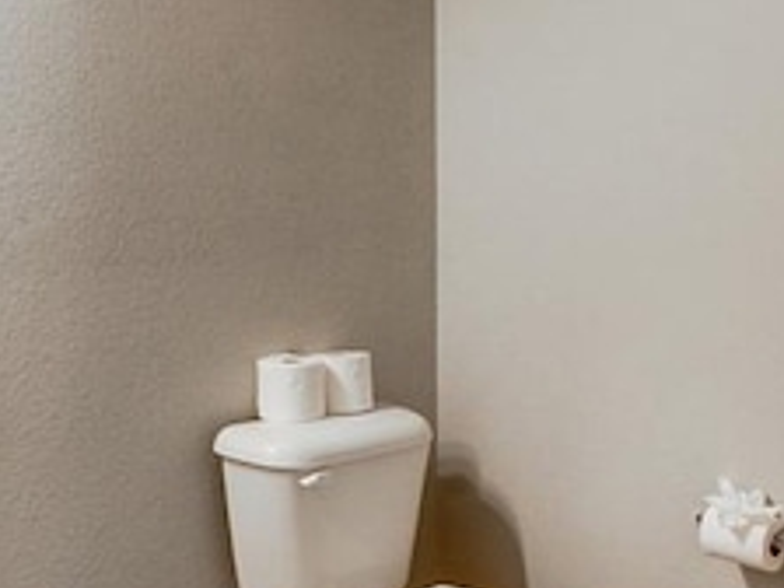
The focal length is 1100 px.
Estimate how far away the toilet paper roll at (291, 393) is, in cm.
223.0
